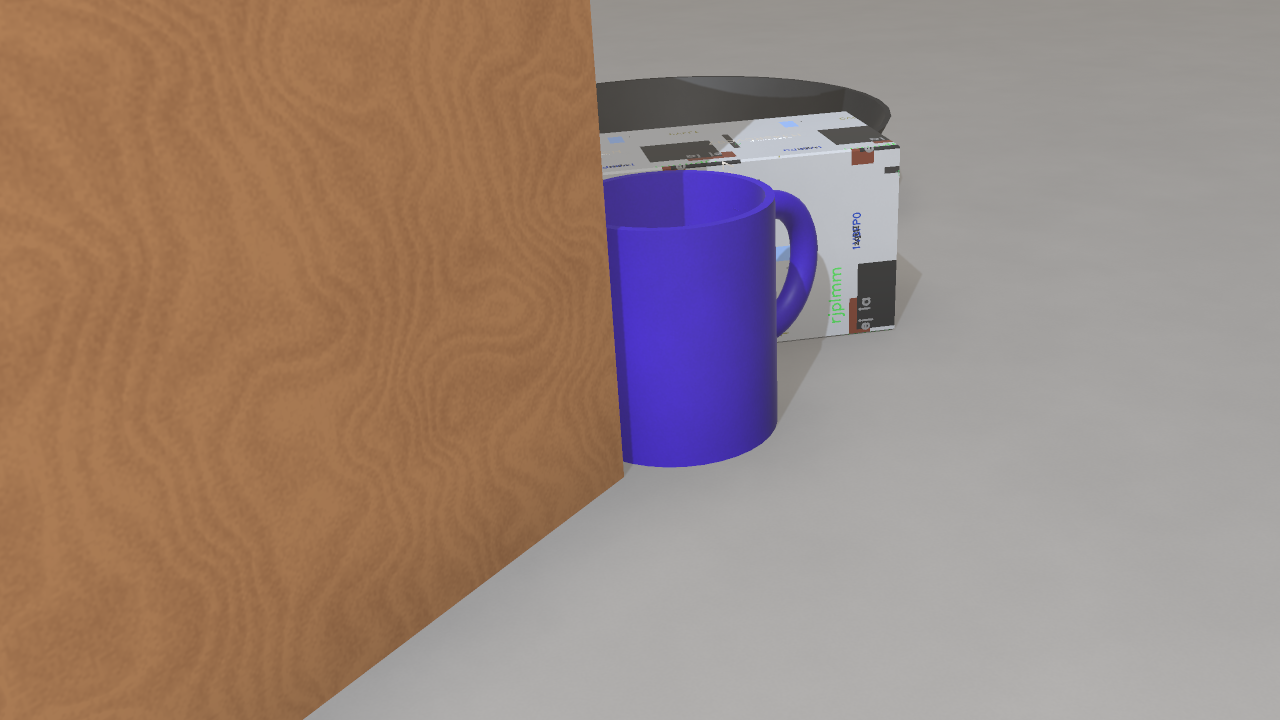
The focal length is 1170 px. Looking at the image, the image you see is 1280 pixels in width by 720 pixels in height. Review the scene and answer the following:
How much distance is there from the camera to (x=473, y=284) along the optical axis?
29.3cm

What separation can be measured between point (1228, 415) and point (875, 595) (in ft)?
0.520

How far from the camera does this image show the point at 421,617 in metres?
0.300

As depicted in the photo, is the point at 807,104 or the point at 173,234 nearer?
the point at 173,234

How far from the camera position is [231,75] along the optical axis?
0.224 m

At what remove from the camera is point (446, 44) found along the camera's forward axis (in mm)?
270

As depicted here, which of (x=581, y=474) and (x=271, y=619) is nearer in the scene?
(x=271, y=619)

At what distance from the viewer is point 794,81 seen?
0.708 meters

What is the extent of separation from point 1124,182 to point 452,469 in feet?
1.536

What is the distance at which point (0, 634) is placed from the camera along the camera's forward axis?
0.679 feet

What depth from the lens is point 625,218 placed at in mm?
402

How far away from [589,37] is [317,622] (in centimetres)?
16.4

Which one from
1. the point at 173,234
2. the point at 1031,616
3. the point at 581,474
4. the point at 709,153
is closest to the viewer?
the point at 173,234

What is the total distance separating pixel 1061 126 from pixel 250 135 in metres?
0.635

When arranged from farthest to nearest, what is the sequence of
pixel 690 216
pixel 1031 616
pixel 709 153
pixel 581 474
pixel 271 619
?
pixel 709 153 → pixel 690 216 → pixel 581 474 → pixel 1031 616 → pixel 271 619

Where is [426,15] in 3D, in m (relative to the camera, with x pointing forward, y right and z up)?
(0.263, -0.048, 0.077)

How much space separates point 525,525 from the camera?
329 mm

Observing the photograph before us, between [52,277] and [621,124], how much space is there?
0.555 m

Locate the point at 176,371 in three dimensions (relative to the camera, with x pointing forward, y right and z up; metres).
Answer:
(0.226, -0.090, -0.002)

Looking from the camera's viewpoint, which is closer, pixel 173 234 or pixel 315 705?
pixel 173 234

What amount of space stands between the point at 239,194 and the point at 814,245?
0.773 feet

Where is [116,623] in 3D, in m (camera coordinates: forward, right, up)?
(0.226, -0.101, -0.051)

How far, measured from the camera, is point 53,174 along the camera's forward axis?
19.9 centimetres
